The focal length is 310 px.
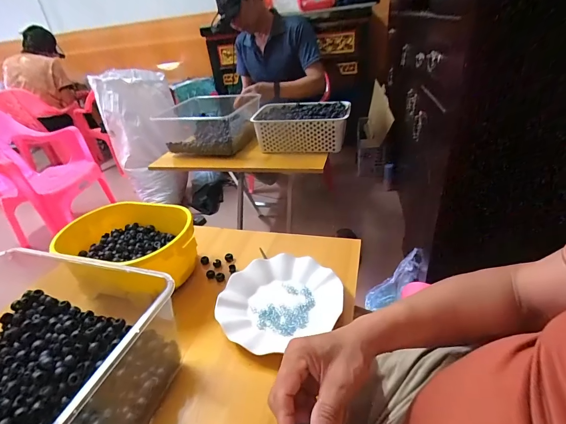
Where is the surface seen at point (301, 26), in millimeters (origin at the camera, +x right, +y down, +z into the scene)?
(91, -909, 1518)

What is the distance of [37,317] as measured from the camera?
16.91 inches

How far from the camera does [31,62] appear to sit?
207.3 cm

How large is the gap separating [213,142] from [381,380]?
86.4 cm

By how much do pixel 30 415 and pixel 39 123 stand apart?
253.0 centimetres

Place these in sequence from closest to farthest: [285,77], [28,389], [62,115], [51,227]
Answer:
[28,389]
[51,227]
[285,77]
[62,115]

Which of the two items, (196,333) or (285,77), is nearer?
(196,333)

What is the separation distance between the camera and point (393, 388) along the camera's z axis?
412 mm

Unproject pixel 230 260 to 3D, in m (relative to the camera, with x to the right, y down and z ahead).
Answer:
(-0.099, 0.091, 0.587)

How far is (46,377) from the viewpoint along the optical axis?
36.9 centimetres

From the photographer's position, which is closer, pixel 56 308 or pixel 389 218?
pixel 56 308

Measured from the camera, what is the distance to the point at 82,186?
5.476 feet

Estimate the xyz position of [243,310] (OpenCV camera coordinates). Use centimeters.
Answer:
(-6.1, 15.2, 47.6)

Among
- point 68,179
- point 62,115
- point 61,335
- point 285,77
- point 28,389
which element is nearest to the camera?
point 28,389

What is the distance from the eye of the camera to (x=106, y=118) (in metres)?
1.606

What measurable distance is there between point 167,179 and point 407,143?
1.396 m

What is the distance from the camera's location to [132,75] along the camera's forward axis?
63.28 inches

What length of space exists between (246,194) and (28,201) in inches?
39.33

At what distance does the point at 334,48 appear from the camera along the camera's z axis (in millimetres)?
1817

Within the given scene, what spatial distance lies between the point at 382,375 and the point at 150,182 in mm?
1612

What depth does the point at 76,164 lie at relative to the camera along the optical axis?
1.746 m

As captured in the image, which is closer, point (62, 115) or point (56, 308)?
point (56, 308)

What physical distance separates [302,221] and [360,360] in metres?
1.394
